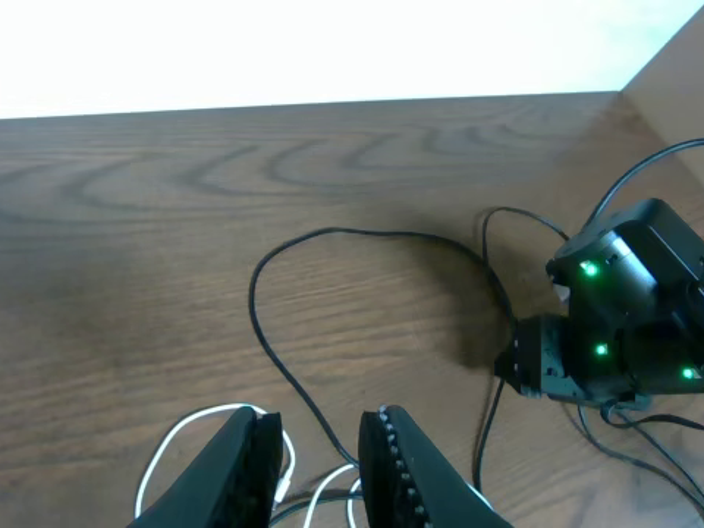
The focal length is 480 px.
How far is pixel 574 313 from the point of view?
39.1 centimetres

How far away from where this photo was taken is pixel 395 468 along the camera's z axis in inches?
3.01

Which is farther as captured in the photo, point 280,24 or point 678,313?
point 280,24

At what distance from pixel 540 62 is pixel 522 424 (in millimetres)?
580

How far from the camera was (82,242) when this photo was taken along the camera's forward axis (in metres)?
0.411

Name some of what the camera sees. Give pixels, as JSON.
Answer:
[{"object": "white cable", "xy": [175, 427]}, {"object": "black cables", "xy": [332, 229]}]

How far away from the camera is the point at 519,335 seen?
42.3cm

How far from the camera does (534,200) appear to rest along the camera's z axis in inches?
26.91

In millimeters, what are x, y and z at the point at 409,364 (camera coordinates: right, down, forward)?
(56, 98, 470)

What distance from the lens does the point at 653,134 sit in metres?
0.928

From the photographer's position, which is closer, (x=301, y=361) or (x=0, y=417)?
(x=0, y=417)

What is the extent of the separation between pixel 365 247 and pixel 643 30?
2.206 ft

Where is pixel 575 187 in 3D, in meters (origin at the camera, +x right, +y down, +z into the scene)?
(0.336, -0.116, 0.738)

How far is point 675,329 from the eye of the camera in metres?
0.297

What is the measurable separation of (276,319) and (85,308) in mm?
163

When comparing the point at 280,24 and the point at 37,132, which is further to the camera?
the point at 280,24

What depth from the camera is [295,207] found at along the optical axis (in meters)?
0.522

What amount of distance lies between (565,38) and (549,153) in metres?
0.177
